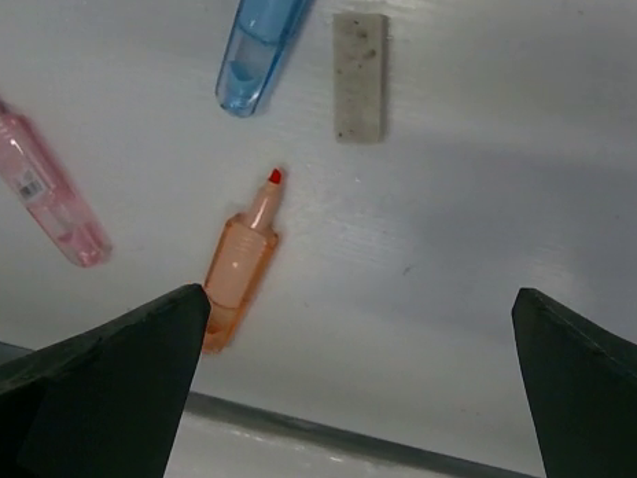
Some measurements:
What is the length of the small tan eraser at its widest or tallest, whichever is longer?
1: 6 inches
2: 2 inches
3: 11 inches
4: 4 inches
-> 2
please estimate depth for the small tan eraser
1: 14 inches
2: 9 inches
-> 2
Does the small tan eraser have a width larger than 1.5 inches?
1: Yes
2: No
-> 2
